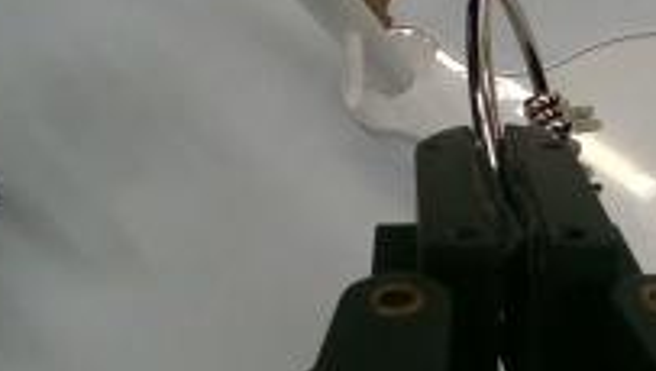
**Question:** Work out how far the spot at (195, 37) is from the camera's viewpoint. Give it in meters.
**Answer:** 0.425 meters

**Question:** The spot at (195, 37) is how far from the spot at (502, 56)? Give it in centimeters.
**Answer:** 18.5 centimeters

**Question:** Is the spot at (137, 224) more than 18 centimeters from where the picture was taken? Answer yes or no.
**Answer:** yes

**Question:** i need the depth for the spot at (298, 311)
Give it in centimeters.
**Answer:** 36.6 centimeters

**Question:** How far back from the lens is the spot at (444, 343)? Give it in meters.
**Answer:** 0.065 meters

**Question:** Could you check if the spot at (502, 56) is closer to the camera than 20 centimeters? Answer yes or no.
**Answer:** no

